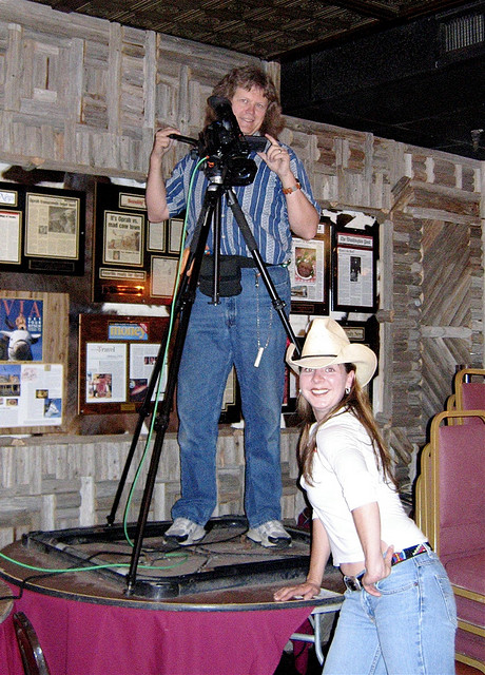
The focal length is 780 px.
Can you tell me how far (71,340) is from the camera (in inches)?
139

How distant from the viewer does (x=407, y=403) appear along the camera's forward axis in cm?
459

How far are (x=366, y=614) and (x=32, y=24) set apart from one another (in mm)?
2835

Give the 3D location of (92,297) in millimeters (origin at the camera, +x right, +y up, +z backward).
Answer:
(-688, 181, -3578)

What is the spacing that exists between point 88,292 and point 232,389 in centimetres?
91

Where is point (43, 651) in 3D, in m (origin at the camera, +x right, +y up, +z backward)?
(-0.60, -0.95, -2.36)

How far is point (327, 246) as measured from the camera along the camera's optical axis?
437cm

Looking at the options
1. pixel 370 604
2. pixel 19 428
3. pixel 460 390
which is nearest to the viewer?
pixel 370 604

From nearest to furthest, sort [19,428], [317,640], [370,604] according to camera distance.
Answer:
[370,604], [317,640], [19,428]

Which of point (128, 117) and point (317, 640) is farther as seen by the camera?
point (128, 117)

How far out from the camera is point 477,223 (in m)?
5.15

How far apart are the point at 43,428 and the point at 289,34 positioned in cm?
223

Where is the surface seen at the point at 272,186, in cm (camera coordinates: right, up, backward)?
(11, 57, -297)

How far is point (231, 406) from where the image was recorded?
3.97m

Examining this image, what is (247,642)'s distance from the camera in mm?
2238

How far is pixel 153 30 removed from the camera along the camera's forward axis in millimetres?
3768

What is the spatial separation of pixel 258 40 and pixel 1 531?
8.57 ft

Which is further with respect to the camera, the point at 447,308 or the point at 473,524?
the point at 447,308

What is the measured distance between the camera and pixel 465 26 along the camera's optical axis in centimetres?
365

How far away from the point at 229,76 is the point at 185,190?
0.46m

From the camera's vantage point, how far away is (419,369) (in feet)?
15.4

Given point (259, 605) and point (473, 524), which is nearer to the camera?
point (259, 605)

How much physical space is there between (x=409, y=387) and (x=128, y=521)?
192cm
